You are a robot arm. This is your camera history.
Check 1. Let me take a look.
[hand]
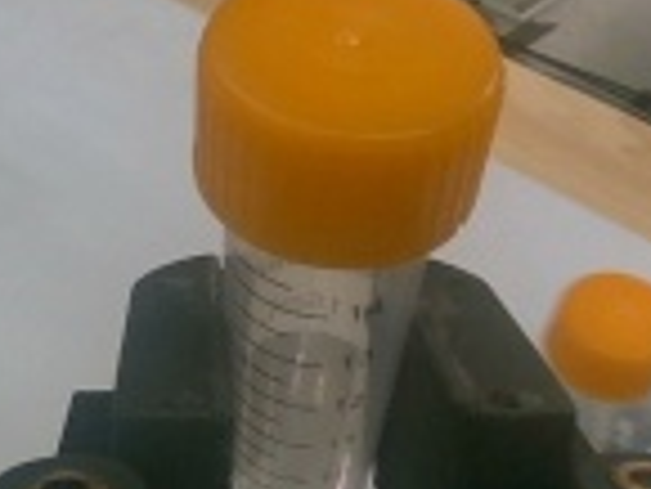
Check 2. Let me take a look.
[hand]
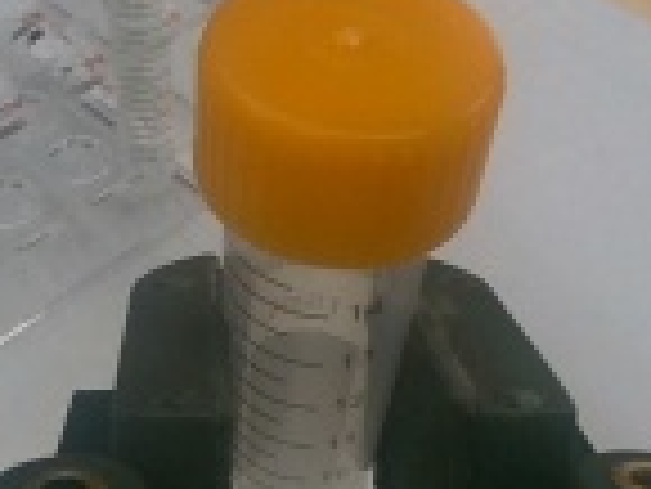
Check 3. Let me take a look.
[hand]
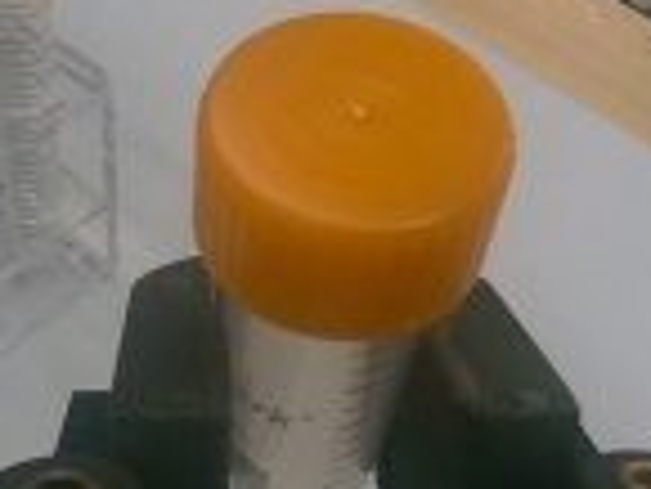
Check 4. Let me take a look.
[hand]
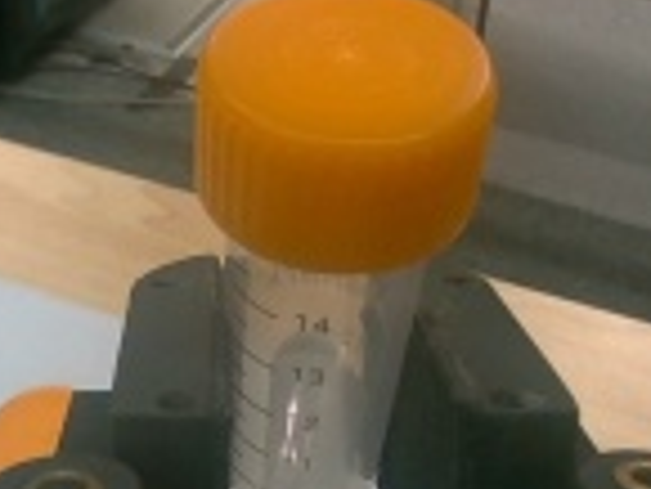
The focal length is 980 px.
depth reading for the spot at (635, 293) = 1477 millimeters.
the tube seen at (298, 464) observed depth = 81 millimeters.
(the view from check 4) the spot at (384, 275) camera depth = 66 millimeters.
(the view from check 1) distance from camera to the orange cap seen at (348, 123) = 56 millimeters.
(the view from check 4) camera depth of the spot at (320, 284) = 66 millimeters.
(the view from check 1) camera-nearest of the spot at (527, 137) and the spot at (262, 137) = The spot at (262, 137).
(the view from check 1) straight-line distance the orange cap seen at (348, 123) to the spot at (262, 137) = 5 millimeters.
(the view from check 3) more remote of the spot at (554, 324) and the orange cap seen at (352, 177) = The spot at (554, 324).
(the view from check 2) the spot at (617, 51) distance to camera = 371 millimeters.
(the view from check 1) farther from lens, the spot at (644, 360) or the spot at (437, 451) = The spot at (644, 360).
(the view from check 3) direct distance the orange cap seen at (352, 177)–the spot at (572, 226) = 291 millimeters.
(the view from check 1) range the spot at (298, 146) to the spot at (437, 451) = 34 millimeters.
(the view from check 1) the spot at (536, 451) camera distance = 77 millimeters.
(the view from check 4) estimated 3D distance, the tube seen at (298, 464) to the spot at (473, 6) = 1460 millimeters.
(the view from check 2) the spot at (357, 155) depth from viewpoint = 55 millimeters.
